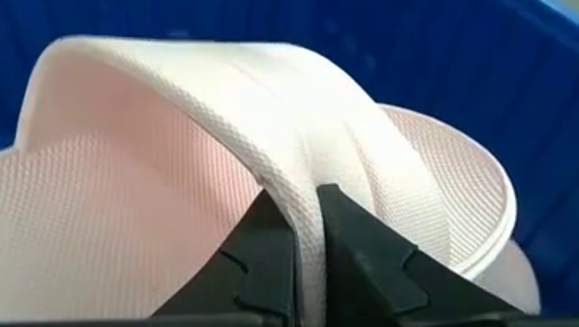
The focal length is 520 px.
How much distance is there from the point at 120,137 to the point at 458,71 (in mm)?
319

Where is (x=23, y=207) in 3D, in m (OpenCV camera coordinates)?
(-0.080, 0.013, 0.153)

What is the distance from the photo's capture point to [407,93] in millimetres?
467

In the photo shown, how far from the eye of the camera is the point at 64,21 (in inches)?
16.78

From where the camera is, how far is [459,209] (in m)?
0.157

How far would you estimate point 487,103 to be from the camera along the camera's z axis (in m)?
0.395

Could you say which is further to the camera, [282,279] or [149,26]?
[149,26]

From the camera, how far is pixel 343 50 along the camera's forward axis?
52.5 cm

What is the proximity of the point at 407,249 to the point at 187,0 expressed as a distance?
0.451m

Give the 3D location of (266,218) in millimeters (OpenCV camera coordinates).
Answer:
(-4, 9, 87)

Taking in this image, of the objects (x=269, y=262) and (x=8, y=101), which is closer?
(x=269, y=262)

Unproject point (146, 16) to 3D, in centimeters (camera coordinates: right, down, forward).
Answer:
(-13.3, -13.6, 46.8)

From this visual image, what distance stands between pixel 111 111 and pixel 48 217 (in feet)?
0.123

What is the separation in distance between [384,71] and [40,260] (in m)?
0.384

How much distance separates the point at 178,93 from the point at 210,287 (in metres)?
0.045

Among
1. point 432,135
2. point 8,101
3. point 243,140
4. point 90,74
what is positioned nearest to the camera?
point 243,140

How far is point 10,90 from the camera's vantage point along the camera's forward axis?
1.454 ft

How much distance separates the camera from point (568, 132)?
34.6 cm

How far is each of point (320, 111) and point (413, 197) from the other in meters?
0.034

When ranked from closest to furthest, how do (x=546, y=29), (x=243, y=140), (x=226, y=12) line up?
(x=243, y=140) → (x=546, y=29) → (x=226, y=12)

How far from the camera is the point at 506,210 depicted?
15.9 centimetres

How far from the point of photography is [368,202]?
0.121m

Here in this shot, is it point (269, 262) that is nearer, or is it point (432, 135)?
point (269, 262)
